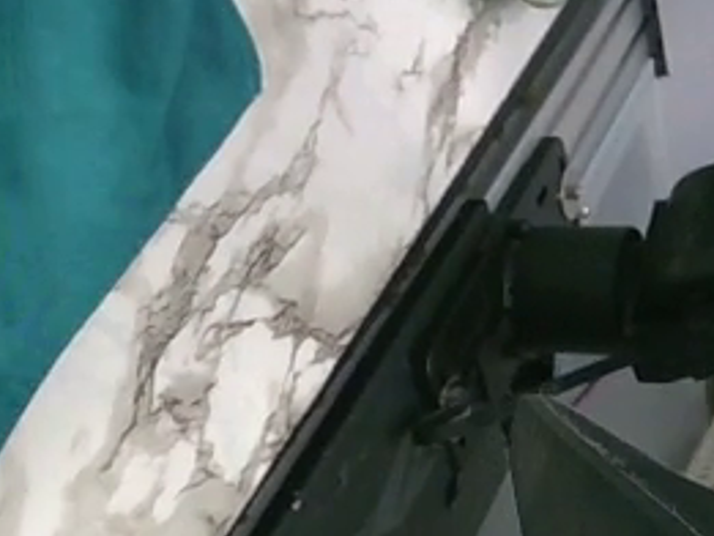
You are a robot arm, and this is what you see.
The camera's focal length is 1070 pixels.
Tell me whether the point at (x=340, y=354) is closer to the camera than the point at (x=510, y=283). yes
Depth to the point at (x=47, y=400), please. 28.1 cm
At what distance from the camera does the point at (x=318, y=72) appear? 39.9 cm
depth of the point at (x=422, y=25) 47.3 cm
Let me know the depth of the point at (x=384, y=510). 44.8 cm
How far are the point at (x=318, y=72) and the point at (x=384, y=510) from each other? 18.2 cm
